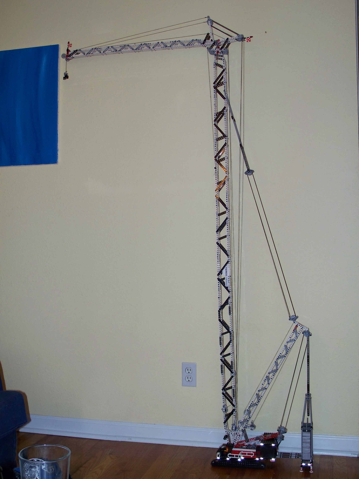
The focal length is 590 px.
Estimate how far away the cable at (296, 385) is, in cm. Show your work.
Edge pixels: (306, 345), (285, 426)
Real size ≈ 34.8 cm
Apparent size = √((306 − 285)² + (426 − 345)²) = 84 px
Depth = focal length × real size / apparent size = 590 × 34.8 / 84 = 244.4 cm
